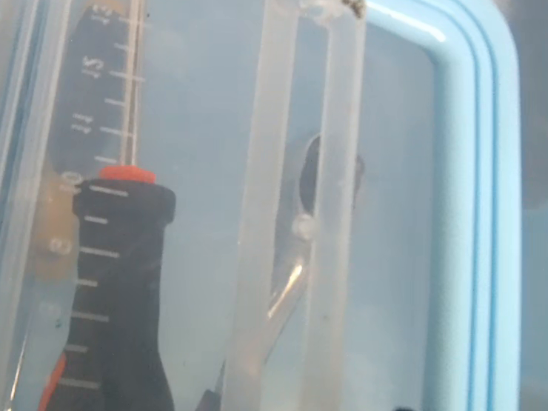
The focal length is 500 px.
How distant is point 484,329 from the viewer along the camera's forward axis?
126 mm

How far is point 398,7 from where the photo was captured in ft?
0.402

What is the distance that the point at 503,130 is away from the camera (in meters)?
0.125

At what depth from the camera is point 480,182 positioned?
0.124 metres

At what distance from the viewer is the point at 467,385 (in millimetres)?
125
